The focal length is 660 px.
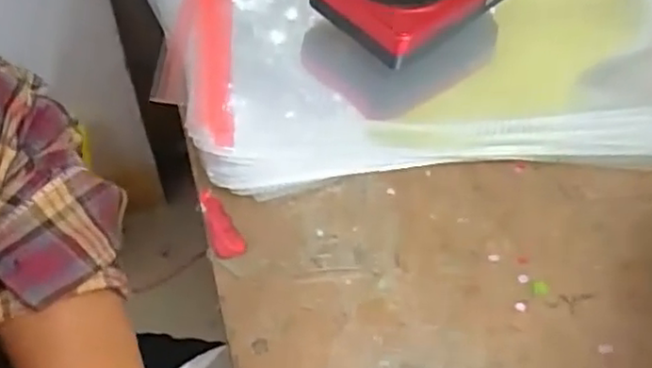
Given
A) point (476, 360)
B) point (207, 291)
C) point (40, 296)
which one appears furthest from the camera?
point (207, 291)

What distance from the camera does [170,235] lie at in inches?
46.00

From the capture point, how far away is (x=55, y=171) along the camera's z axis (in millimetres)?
309

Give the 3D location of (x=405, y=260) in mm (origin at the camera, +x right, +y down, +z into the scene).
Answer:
(44, 44, 383)

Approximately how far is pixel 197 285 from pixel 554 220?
0.835 metres

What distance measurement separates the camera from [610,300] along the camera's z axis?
381 millimetres

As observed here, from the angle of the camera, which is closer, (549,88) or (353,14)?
(353,14)

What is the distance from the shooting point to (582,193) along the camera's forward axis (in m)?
0.421

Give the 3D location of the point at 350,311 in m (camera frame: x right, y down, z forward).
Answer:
(0.012, 0.070, 0.363)

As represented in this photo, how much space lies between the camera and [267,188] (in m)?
0.395

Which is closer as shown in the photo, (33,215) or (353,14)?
(33,215)

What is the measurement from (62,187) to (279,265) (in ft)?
0.422

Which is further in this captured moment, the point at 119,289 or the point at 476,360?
the point at 476,360

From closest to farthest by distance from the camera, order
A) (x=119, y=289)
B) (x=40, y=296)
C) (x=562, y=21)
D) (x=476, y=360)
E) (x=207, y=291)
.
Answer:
(x=40, y=296)
(x=119, y=289)
(x=476, y=360)
(x=562, y=21)
(x=207, y=291)

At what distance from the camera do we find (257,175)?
1.305 feet

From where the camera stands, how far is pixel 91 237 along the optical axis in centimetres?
30.8

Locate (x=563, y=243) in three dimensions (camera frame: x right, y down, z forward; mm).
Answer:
(134, 35, 400)

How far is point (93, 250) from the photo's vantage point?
1.001 ft

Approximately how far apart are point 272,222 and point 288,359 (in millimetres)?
83

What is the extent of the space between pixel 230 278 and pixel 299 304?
0.041m

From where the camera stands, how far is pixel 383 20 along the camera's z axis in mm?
429

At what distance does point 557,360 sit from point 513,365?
0.023 meters

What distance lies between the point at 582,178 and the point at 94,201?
0.291m
